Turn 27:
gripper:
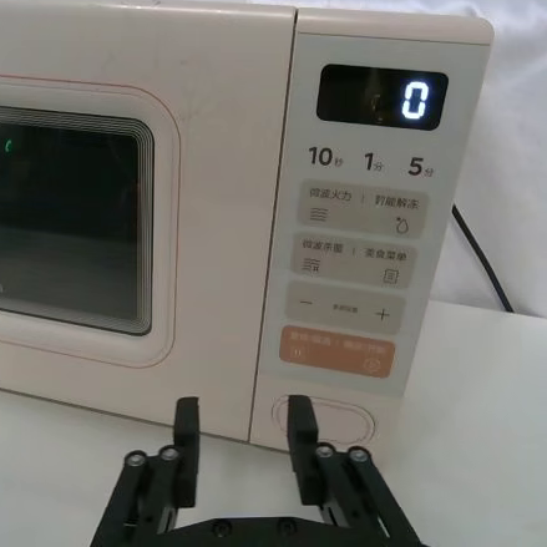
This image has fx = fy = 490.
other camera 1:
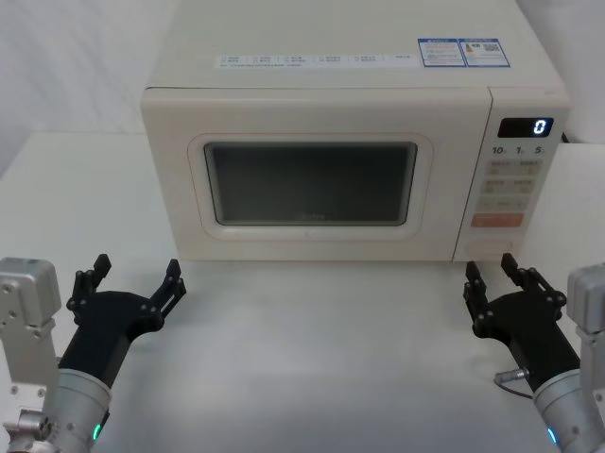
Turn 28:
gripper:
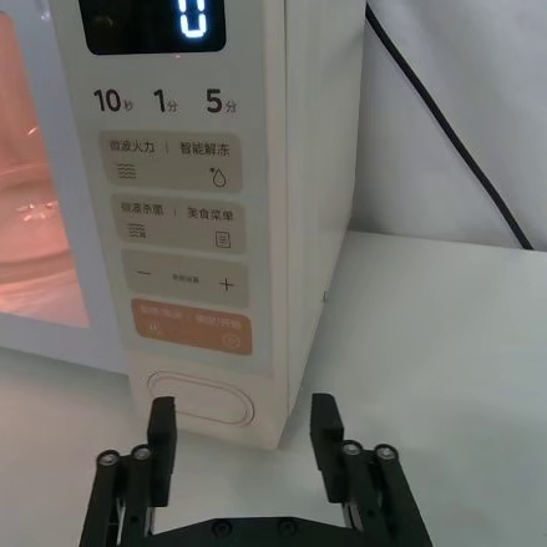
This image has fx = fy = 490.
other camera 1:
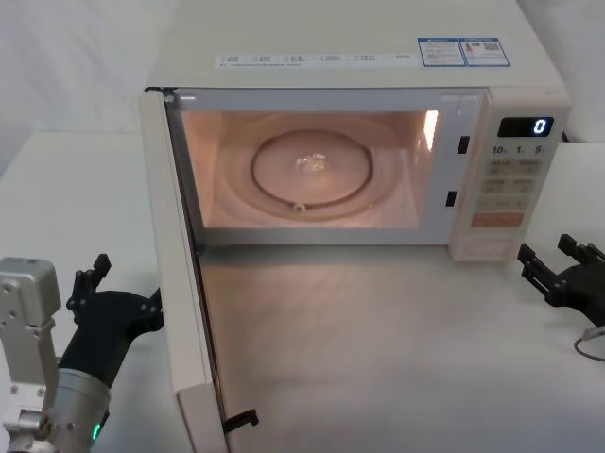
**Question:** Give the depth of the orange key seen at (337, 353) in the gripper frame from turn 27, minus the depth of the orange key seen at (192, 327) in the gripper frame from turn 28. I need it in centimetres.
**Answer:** 3.7 cm

